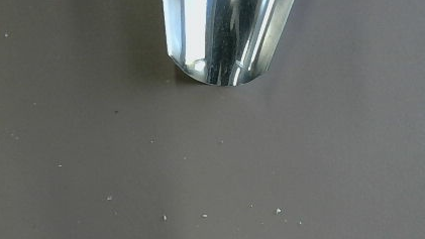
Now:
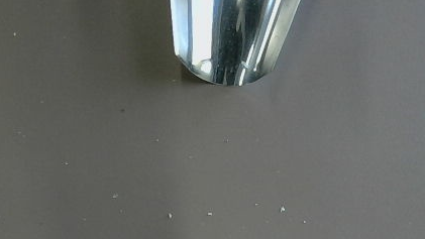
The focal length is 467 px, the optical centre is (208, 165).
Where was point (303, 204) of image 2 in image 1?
[298, 205]
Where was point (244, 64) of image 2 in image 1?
[239, 63]
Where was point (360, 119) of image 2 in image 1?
[356, 119]
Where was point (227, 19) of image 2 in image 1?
[221, 19]
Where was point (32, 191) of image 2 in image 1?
[26, 193]
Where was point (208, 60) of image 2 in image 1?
[202, 60]
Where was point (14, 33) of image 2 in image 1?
[6, 34]
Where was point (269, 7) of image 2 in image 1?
[262, 6]
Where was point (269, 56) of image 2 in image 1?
[263, 56]
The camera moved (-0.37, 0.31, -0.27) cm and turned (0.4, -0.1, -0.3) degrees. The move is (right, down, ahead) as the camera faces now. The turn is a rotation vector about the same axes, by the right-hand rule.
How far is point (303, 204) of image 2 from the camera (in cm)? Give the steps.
Match in image 1: (298, 205)
Lens distortion: small
Corrected for the turn = (298, 205) rotated by (-0.4, 0.1, 0.3) degrees = (299, 209)
Parallax in y = 209 - 204 = 5 px, too small to triangulate
Depth: about 33.2 cm
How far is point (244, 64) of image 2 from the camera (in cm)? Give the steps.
Match in image 1: (239, 63)
Lens distortion: small
Corrected for the turn = (239, 63) rotated by (-0.4, 0.1, 0.3) degrees = (240, 67)
Parallax in x = 240 - 244 = -4 px, too small to triangulate
Depth: about 31.6 cm
